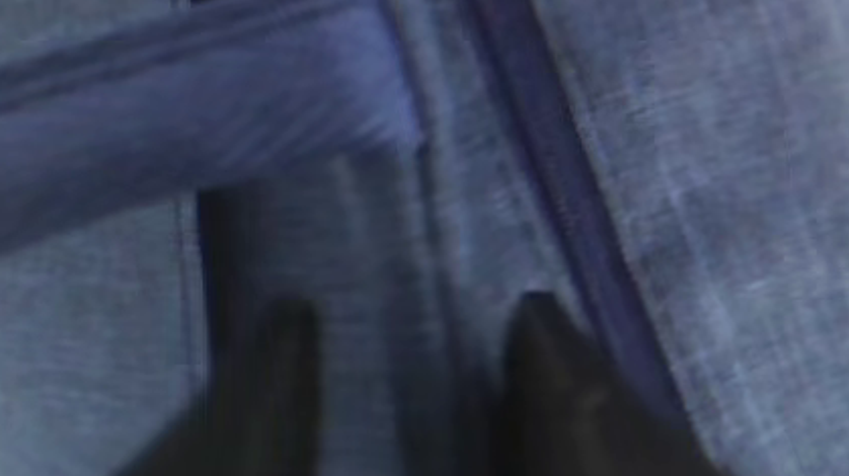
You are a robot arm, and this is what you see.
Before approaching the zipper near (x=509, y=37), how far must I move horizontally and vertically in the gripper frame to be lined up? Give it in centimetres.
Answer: Go 1.0 centimetres to the right and 4.3 centimetres up.
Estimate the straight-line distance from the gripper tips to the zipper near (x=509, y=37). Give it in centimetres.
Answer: Looks like 4.5 centimetres.
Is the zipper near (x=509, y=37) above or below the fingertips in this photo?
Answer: In the photo, the zipper near (x=509, y=37) is above the fingertips.
